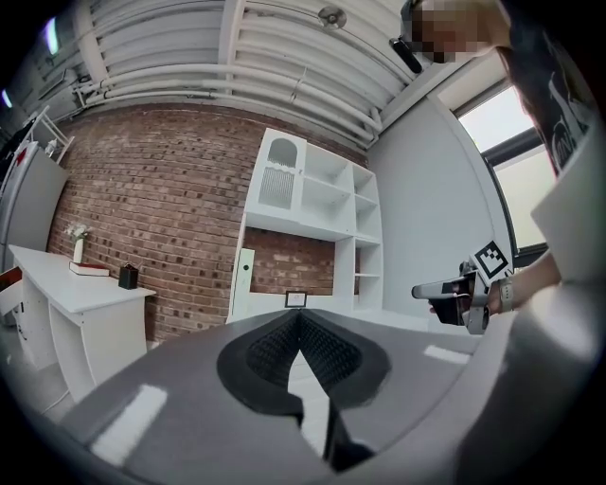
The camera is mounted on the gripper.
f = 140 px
1. distance from camera to point x=339, y=252? Tell me briefly.
About 41.9 inches.
2. distance from camera to point x=293, y=271? Tell me briefly.
About 41.5 inches.
3. distance from camera to point x=250, y=122? Tell me briefly.
About 45.6 inches.
4. distance from camera to point x=216, y=303? Tell me briefly.
About 32.2 inches.
5. distance from camera to point x=187, y=163? Tell me briefly.
About 34.6 inches.
